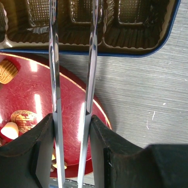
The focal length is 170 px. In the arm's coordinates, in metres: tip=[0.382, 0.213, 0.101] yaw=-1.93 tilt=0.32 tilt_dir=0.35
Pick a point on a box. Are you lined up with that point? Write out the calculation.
Box: pixel (145, 52)
Going straight down, the gripper lands at: (86, 71)
Gap right in the picture: about 0.054 m
Gap up in the picture: about 0.052 m
Picture right, in the arm's axes = (cos(yaw), sin(yaw)) = (cos(-1.93), sin(-1.93)) = (-0.352, -0.936)
Picture up, in the arm's axes = (-sin(yaw), cos(yaw)) = (0.936, -0.352)
Move = gap right * picture right + gap up * picture up = 0.054 * (-0.352, -0.936) + 0.052 * (0.936, -0.352) = (0.030, -0.069) m
Goal = tip + move = (0.382, 0.213) + (0.030, -0.069) = (0.412, 0.144) m
Length of the move = sqrt(0.030^2 + (-0.069)^2) = 0.075 m
Lined up (within 0.02 m)? 0.075 >= 0.02, so no
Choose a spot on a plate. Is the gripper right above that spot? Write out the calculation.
Plate: pixel (40, 90)
Going straight down, the gripper lands at: (86, 71)
Gap right in the picture: about -0.067 m
Gap up in the picture: about -0.040 m
Picture right, in the arm's axes = (cos(yaw), sin(yaw)) = (cos(-1.93), sin(-1.93)) = (-0.352, -0.936)
Picture up, in the arm's axes = (-sin(yaw), cos(yaw)) = (0.936, -0.352)
Move = gap right * picture right + gap up * picture up = -0.067 * (-0.352, -0.936) + (-0.040) * (0.936, -0.352) = (-0.014, 0.077) m
Goal = tip + move = (0.382, 0.213) + (-0.014, 0.077) = (0.368, 0.290) m
Length of the move = sqrt((-0.014)^2 + 0.077^2) = 0.078 m
Lined up (within 0.02 m)? 0.078 >= 0.02, so no
